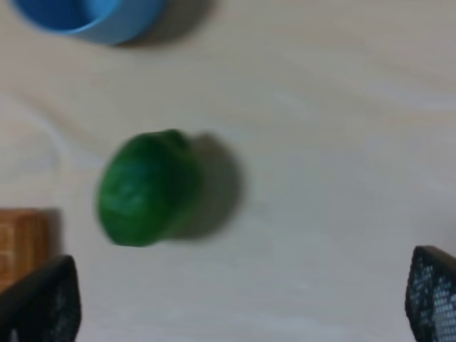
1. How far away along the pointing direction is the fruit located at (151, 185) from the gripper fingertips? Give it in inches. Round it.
6 in.
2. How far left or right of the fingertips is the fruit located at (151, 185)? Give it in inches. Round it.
Left 2 in.
